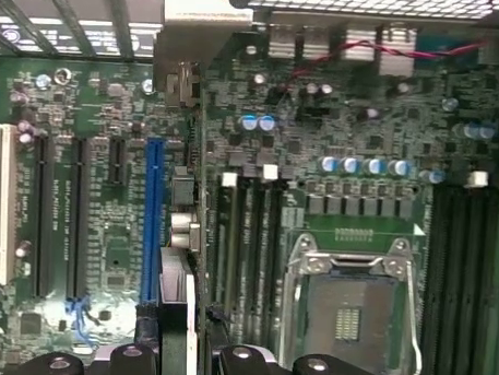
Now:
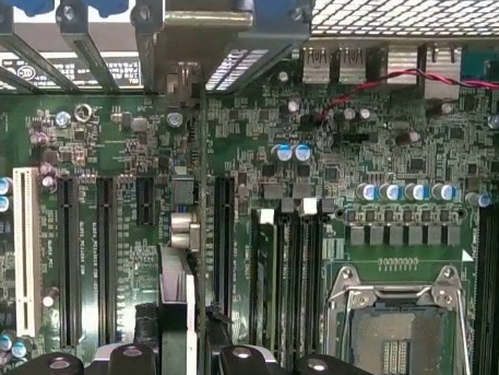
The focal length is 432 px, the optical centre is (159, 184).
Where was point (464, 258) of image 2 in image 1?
[416, 232]
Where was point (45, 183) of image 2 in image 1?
[22, 139]
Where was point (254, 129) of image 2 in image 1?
[223, 100]
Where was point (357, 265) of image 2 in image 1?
[315, 233]
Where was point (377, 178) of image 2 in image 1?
[337, 152]
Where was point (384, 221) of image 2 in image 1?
[343, 193]
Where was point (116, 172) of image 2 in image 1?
[91, 134]
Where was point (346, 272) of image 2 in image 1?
[305, 240]
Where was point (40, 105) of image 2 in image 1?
[22, 67]
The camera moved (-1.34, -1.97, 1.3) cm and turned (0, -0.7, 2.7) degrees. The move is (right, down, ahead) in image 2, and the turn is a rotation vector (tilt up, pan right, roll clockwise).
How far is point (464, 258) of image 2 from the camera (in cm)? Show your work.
In image 1: (416, 232)
Lens distortion: small
Corrected for the turn = (416, 232) rotated by (0, 0.7, -2.7) degrees = (425, 220)
Parallax in x = 425 - 464 = -39 px
Pixels from centre = 425 - 159 = 266 px
Depth = (focal length * move right - pixels from centre * move ahead) / parallax = (432 * (-1.34) - 266 * 1.3) / (-39) = (-578.88 - 345.8) / (-39) = -924.68 / (-39) = 23.7 cm
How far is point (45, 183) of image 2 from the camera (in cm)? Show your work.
In image 1: (22, 139)
Lens distortion: small
Corrected for the turn = (22, 139) rotated by (0, 0.7, -2.7) degrees = (26, 146)
Parallax in y = 146 - 183 = -37 px
Pixels from centre = 146 - 184 = -38 px
Depth = (focal length * move down - pixels from centre * move ahead) / parallax = (432 * (-1.97) - (-38) * 1.3) / (-37) = (-851.04 - (-49.4)) / (-37) = -801.64 / (-37) = 21.7 cm
